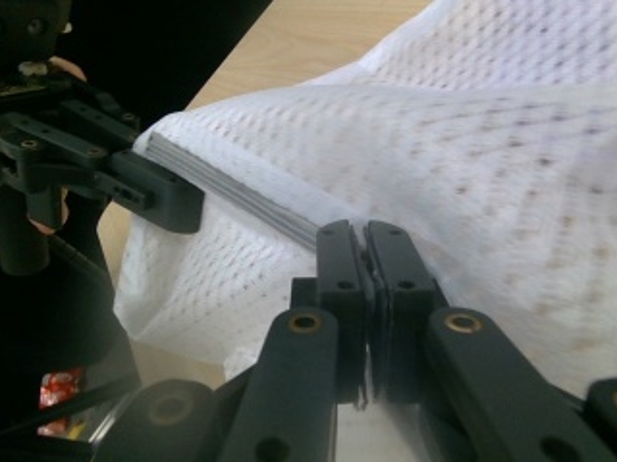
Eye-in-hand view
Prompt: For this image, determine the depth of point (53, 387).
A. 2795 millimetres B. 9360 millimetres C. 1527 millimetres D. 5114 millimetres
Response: C

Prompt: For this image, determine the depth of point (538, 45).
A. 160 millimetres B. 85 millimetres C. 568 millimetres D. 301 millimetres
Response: A

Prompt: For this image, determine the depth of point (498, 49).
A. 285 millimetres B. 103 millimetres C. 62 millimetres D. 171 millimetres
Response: D

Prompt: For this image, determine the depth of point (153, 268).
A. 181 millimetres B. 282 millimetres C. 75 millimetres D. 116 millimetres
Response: A

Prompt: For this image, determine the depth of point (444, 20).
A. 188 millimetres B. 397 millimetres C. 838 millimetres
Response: A

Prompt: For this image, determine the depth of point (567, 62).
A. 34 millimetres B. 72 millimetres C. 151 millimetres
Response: C

